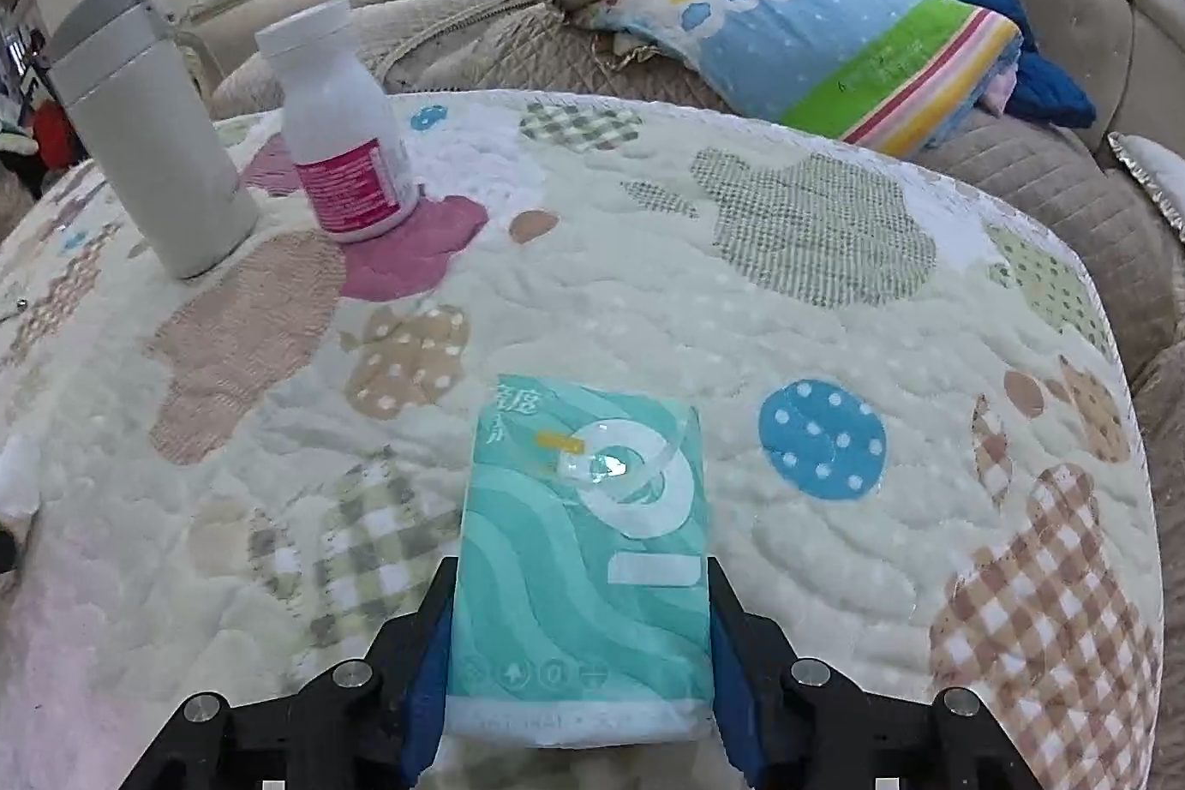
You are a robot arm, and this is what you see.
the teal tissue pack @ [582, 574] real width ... 4.8 cm
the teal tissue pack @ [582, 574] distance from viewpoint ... 9.8 cm
